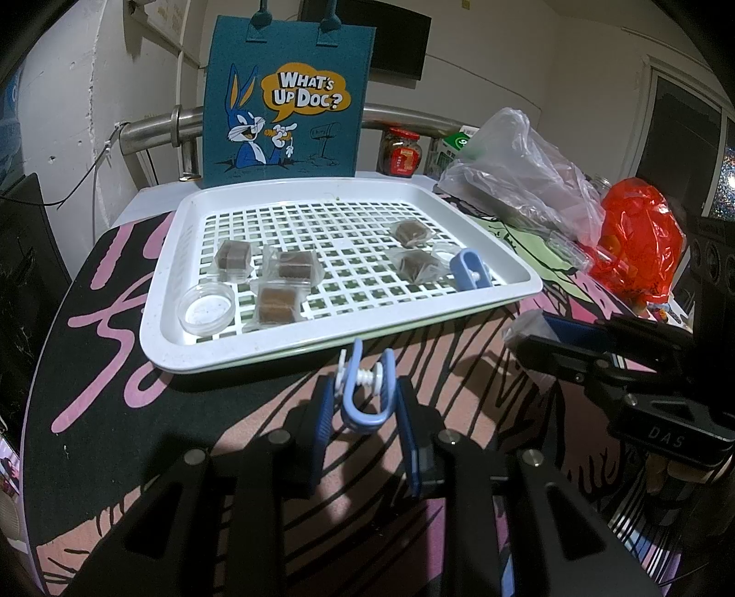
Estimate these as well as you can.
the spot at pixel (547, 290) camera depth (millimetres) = 287
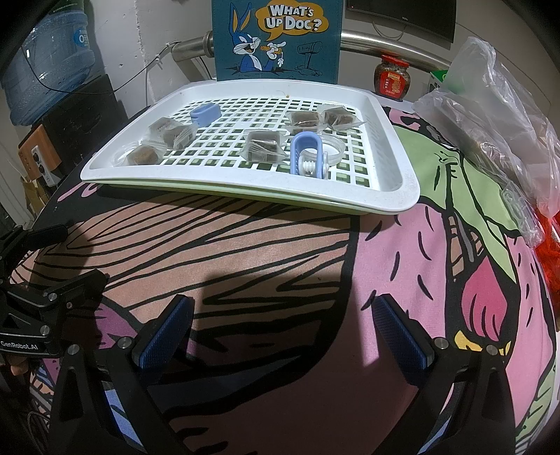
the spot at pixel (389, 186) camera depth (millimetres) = 140
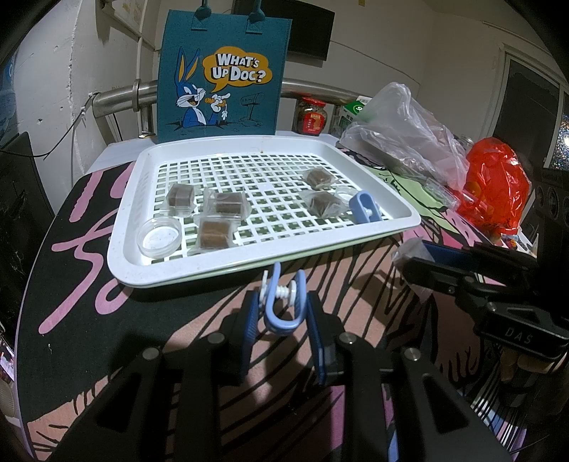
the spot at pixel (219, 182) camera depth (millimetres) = 251
